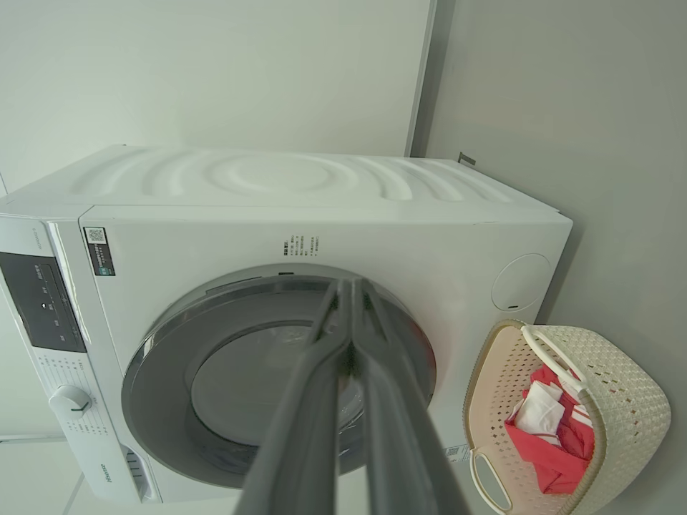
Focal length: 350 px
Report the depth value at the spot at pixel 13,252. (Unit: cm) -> 34.5 centimeters
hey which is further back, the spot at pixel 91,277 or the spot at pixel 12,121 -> the spot at pixel 12,121
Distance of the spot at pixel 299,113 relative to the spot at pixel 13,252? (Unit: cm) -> 60.0 centimeters
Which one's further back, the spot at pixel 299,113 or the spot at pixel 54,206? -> the spot at pixel 299,113
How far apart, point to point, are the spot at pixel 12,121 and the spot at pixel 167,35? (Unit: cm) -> 36.4 centimeters
